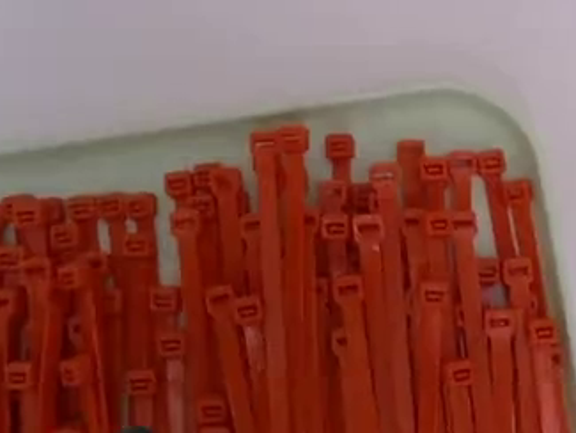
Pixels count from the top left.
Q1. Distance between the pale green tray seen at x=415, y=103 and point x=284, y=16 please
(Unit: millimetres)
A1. around 57 millimetres

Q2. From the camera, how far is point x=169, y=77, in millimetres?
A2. around 248 millimetres

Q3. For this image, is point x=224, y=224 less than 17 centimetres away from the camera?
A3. nope

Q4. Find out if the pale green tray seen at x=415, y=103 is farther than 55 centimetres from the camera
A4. nope

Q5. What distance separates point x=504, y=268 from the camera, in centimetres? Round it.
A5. around 21 centimetres

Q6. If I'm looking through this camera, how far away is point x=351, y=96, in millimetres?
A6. around 227 millimetres

